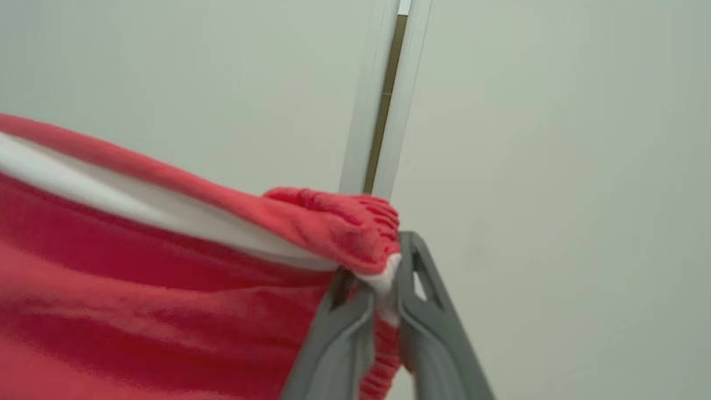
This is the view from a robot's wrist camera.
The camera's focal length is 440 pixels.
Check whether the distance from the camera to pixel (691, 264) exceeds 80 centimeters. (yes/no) no
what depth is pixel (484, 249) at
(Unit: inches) about 24.2 inches
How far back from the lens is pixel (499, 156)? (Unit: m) about 0.613 meters
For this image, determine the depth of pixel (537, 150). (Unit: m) about 0.599 meters
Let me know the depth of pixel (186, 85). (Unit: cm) about 75.3 centimeters
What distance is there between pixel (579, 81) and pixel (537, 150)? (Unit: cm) about 10.8 centimeters
